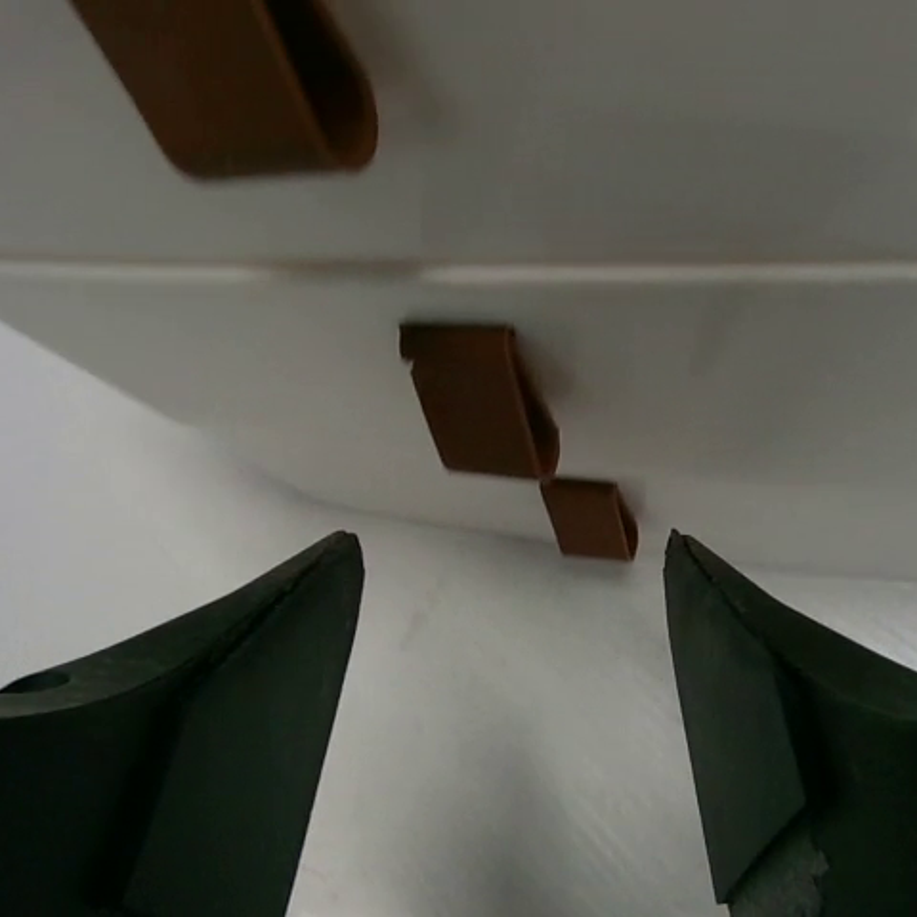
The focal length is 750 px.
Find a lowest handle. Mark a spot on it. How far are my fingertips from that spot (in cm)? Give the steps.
Where the fingertips would meet: pixel (511, 553), depth ≈ 14.9 cm
Lowest handle: pixel (591, 518), depth ≈ 19.2 cm
Forward = object depth - fingertip depth = 19.2 - 14.9 = 4.3 cm
Right of the fingertips ≈ 1.9 cm
Down from the fingertips ≈ -0.4 cm
Straight-line distance = sqrt(forward^2 + right^2 + down^2) = sqrt(4.3^2 + 1.9^2 + (-0.4)^2) = 4.7 cm
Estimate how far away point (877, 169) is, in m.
0.077
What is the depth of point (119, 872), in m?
0.069
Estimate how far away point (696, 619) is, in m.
0.123
